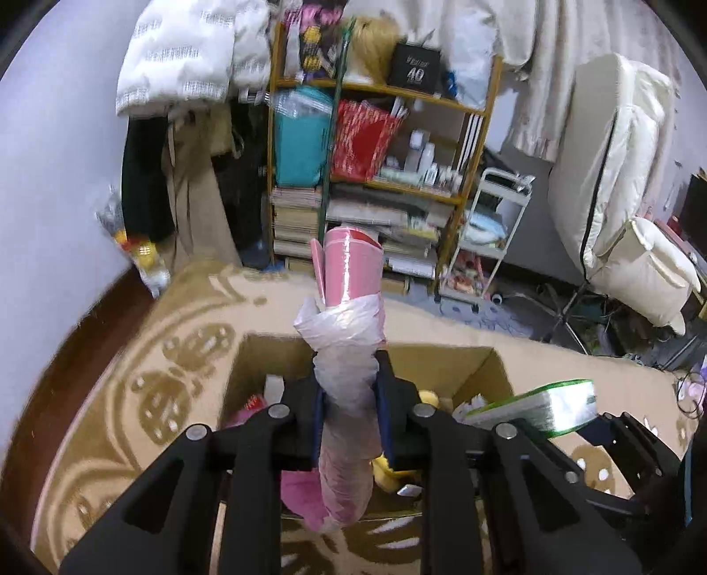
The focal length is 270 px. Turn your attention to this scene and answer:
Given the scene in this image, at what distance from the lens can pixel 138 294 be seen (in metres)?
0.963

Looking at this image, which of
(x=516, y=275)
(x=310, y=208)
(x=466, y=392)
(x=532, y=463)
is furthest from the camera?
(x=516, y=275)

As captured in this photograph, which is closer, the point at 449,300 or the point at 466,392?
the point at 466,392

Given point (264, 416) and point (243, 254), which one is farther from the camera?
point (243, 254)

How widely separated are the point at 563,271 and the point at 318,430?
1.671m

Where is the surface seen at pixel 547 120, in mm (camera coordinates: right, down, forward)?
(754, -641, 679)

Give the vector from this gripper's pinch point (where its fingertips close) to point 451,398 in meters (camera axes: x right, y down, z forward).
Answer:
(0.126, 0.101, 0.172)

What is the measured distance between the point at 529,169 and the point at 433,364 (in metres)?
1.157

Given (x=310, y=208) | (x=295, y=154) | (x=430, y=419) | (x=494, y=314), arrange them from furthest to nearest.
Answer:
(x=494, y=314) > (x=310, y=208) > (x=295, y=154) > (x=430, y=419)

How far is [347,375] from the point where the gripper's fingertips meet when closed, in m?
0.033

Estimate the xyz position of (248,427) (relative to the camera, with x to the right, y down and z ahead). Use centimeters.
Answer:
(-3.1, 4.2, 7.1)

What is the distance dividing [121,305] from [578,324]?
212.2 centimetres

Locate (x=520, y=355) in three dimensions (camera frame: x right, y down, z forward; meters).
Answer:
(0.294, 0.114, 0.393)

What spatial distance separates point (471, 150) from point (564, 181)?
359 millimetres

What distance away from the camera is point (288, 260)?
3.631ft

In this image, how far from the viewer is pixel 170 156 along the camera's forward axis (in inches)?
25.20

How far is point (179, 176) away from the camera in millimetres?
716

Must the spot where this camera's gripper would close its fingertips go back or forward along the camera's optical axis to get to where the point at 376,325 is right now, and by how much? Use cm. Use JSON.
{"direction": "back", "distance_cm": 1.9}

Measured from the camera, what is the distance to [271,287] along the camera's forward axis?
1.462 ft

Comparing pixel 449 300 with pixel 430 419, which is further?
pixel 449 300

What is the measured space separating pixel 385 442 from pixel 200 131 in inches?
37.17

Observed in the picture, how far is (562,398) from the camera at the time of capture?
96 mm

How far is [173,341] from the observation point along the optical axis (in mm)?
338

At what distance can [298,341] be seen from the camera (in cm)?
22.7

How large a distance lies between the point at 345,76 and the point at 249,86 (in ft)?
0.987

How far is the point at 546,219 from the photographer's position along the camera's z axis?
105.1 cm

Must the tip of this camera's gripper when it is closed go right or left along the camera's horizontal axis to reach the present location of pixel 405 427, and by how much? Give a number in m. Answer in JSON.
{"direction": "right", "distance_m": 0.017}
